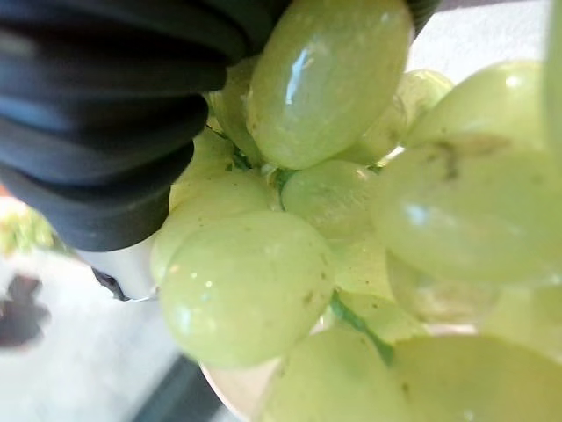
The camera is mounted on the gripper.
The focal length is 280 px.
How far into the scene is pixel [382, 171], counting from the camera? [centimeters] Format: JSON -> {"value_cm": 7.7}
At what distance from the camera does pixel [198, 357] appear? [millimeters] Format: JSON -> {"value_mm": 69}
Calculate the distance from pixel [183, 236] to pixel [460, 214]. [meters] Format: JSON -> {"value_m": 0.069}
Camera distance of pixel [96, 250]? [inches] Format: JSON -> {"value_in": 3.3}
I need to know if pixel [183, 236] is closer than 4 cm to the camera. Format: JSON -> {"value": false}
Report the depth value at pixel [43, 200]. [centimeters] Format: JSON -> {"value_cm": 6.3}
